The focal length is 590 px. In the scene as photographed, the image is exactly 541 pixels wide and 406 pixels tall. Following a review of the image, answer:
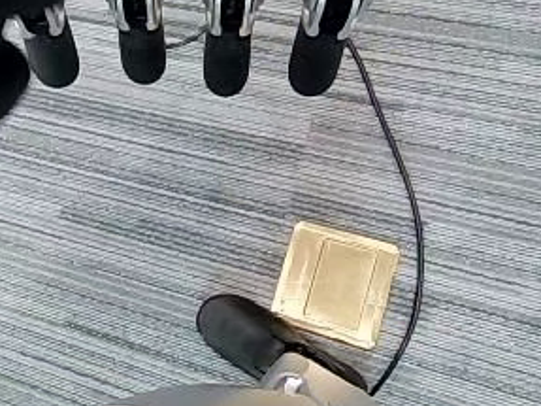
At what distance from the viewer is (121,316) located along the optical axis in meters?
0.612

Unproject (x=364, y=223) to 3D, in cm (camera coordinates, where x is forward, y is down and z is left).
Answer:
(61.6, 2.1, -9.2)

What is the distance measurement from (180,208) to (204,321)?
0.124 metres

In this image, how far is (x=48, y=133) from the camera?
660mm

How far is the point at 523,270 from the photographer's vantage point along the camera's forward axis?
603mm

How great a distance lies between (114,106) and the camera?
25.92 inches

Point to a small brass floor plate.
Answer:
(340,286)

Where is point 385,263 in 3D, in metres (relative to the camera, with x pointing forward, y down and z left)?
(0.591, 0.058, -0.108)

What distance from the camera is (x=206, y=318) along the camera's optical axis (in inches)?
23.27

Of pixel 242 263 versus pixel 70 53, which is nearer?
pixel 70 53

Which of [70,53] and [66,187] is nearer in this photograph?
[70,53]

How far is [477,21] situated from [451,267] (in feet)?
0.815

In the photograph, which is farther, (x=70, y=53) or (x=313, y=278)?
(x=313, y=278)

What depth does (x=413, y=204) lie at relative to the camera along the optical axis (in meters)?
0.618

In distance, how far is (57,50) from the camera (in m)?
0.154

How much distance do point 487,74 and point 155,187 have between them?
1.156ft

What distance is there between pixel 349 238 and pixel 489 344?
0.527 feet

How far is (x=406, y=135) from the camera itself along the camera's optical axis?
0.630 m
